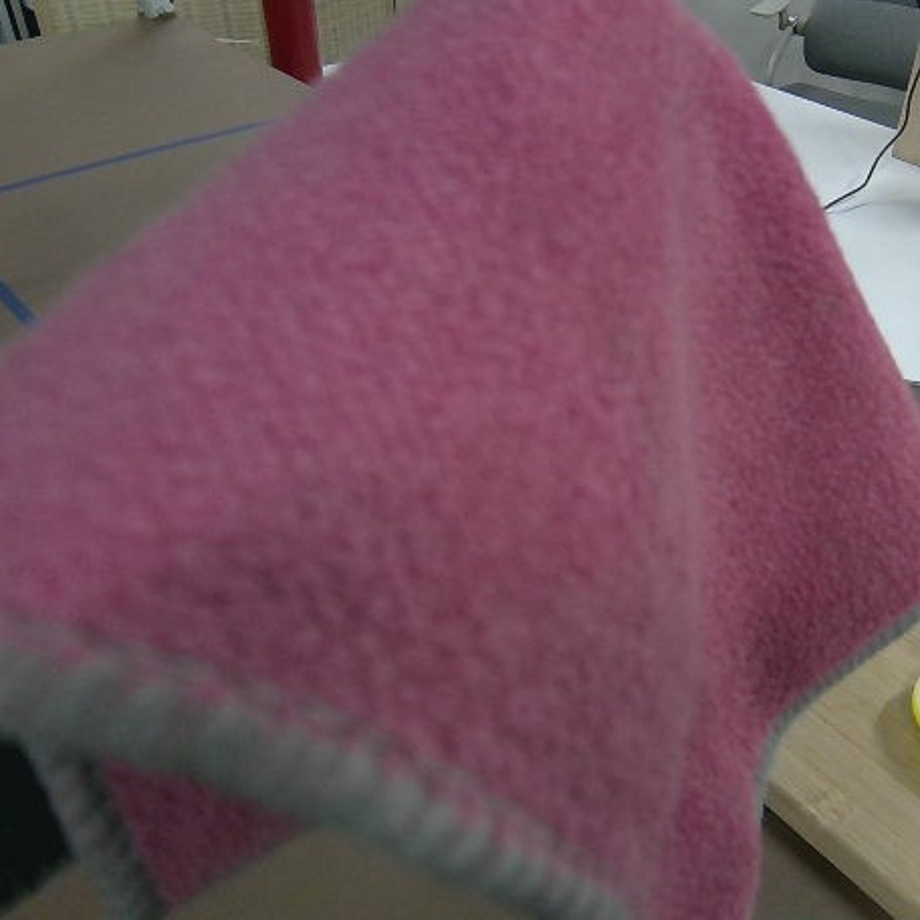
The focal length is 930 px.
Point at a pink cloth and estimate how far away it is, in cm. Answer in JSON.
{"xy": [446, 525], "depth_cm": 9.8}
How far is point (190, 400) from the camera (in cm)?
8.9
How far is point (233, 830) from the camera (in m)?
0.11
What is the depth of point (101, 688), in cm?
8.1
